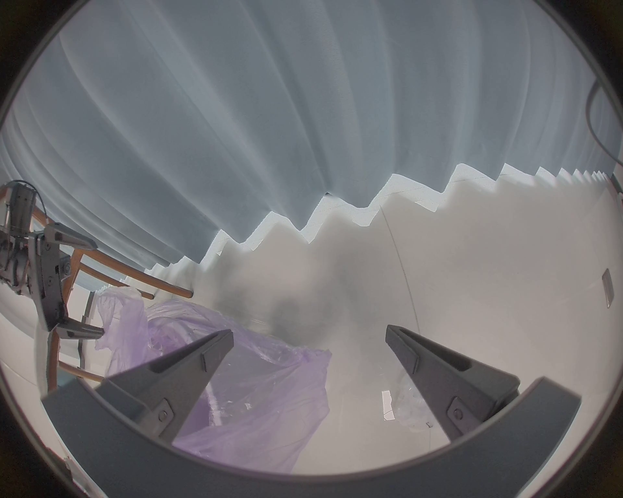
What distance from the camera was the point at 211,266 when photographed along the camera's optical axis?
0.534m

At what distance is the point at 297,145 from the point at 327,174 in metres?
0.105

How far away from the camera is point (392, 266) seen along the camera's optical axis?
0.337 m

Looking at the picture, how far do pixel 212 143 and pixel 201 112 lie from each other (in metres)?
0.072

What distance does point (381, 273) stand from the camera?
0.339 metres

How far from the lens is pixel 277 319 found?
1.210 ft

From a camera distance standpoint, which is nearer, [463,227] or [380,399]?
[380,399]

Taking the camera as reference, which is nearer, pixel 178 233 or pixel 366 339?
pixel 366 339

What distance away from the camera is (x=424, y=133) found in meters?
0.254

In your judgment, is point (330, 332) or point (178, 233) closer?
point (330, 332)

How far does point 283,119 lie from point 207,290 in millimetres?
523

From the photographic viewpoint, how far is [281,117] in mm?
255

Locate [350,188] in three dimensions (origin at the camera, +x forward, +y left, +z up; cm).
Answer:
(35.9, -9.0, 14.2)

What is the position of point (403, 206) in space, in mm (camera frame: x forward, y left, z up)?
(393, -240, 115)

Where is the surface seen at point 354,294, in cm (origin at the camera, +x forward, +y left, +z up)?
(33.9, -9.2, -9.1)

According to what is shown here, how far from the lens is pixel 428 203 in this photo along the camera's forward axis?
369mm

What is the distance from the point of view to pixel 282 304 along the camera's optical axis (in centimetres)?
38.3

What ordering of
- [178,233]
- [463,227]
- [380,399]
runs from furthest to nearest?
[178,233] → [463,227] → [380,399]

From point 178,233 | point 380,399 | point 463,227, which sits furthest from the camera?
point 178,233

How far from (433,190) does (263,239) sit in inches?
20.00

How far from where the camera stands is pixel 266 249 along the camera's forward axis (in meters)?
0.481

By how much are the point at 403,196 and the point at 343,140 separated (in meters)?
0.245

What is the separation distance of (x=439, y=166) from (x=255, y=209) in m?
0.486
